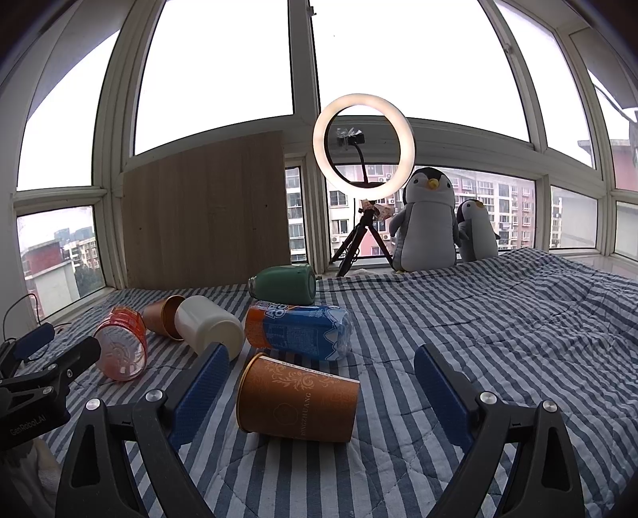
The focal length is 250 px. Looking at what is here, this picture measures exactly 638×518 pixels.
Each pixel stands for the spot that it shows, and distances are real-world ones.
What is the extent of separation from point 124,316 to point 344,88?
78.4 centimetres

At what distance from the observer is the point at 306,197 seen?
65.0 centimetres

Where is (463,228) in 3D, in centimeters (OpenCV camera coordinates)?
(40.9, -13.7, 61.2)

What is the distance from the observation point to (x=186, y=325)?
0.932 feet

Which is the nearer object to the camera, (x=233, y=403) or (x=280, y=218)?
(x=233, y=403)

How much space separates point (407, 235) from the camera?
0.615 metres

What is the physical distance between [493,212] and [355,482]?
89.5 cm

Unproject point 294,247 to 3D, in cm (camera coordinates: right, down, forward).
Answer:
(-7.6, -8.4, 71.3)

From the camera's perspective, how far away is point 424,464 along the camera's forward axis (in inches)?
5.15

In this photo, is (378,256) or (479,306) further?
(378,256)

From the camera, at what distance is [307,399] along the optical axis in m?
0.158

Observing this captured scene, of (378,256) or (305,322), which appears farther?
(378,256)

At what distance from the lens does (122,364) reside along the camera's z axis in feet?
0.737

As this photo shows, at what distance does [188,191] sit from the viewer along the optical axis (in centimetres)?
57.8

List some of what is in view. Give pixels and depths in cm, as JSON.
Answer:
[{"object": "orange-brown cup", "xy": [297, 399], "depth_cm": 15.9}, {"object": "green flask", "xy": [283, 285], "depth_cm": 44.4}, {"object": "blue-and-white striped quilt", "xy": [479, 327], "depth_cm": 30.5}, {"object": "cream tumbler", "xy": [207, 325], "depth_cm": 26.5}]

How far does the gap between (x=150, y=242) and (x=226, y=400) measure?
1.975 feet

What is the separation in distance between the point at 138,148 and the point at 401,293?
3.070 ft

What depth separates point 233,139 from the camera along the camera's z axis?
55.6 cm
